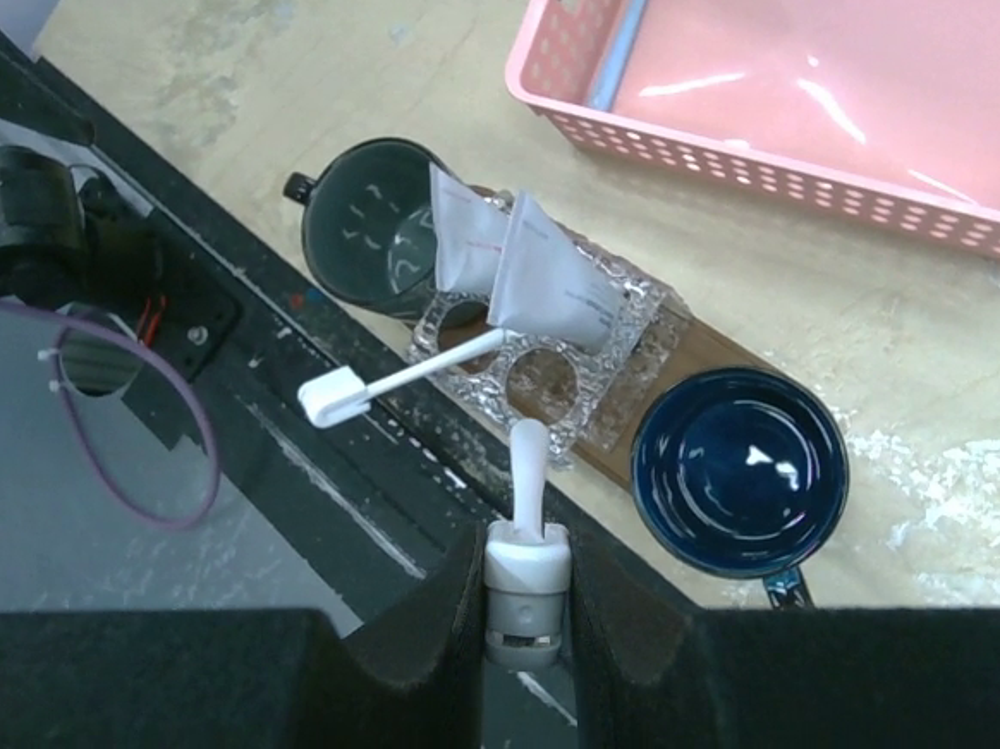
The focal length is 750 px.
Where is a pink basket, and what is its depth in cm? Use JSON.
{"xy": [906, 74], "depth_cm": 41.7}
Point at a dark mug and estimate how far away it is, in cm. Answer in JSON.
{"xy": [739, 456], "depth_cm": 38.1}
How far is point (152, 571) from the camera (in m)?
0.531
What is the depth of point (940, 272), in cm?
39.8
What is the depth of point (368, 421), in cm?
49.6
